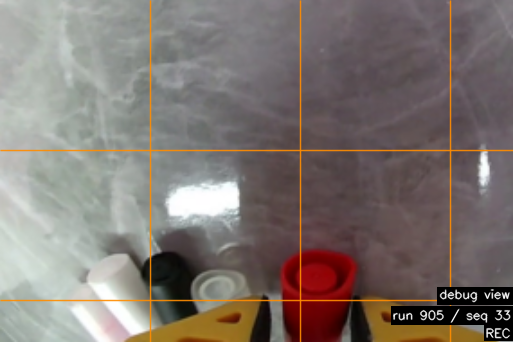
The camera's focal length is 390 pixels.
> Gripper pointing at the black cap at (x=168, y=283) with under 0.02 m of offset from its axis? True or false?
false
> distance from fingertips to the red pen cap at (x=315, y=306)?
Something like 0.014 m.
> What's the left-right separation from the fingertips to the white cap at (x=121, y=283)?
Best guess: 0.057 m left.
